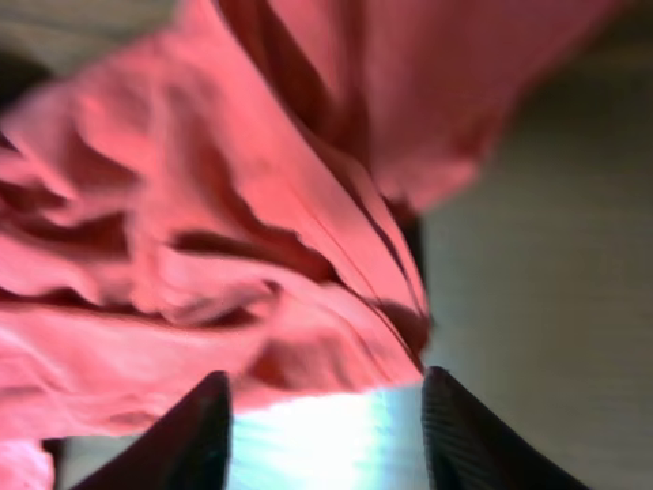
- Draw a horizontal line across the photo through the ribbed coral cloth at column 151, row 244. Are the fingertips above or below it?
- The fingertips appear below the ribbed coral cloth at column 151, row 244 in the photo.
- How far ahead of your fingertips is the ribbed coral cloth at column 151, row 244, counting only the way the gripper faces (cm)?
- 5.3 centimetres from the fingertips.
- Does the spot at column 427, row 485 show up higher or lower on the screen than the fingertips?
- The spot at column 427, row 485 is lower in the image.
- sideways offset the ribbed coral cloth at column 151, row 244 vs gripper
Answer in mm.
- Estimate: 54 millimetres left.
